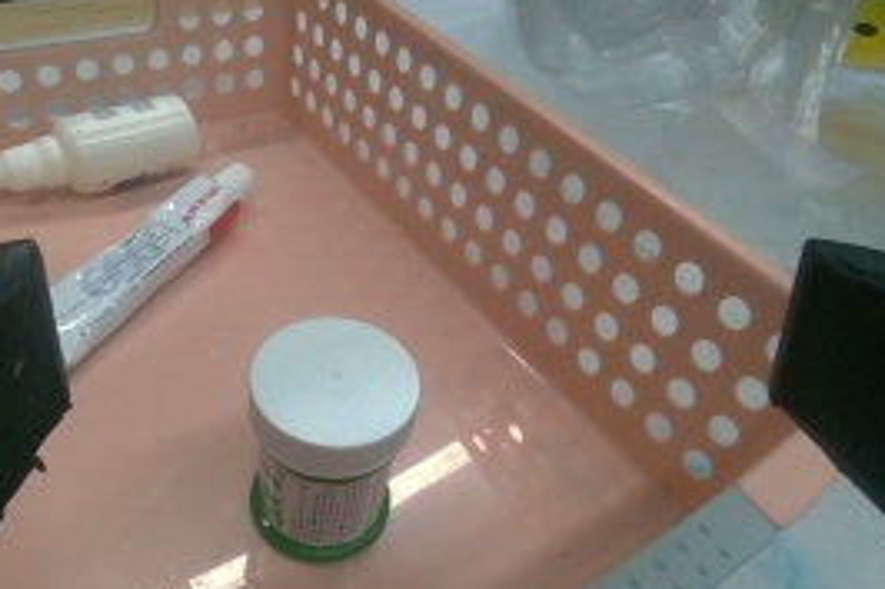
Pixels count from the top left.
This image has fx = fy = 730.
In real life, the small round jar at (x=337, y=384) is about 6.5 centimetres long.
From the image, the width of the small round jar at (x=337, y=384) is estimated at 3.4 centimetres.
